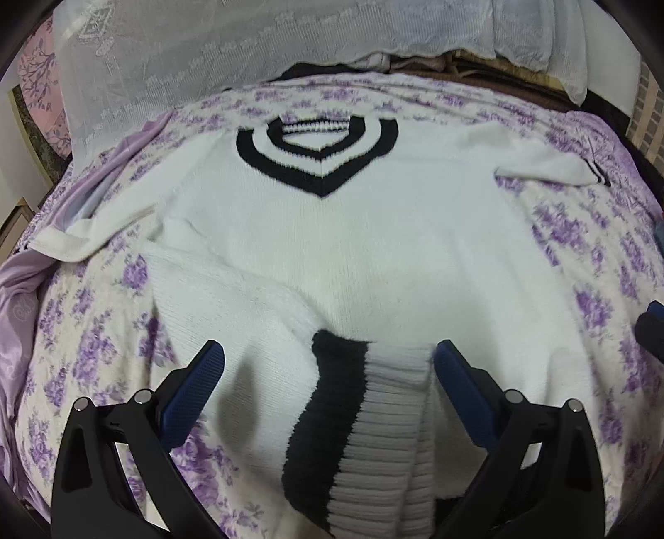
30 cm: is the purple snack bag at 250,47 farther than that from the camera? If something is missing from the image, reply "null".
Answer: null
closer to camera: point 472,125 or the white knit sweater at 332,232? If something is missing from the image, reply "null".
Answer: the white knit sweater at 332,232
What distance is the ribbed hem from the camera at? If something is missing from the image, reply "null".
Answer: 8.9 cm
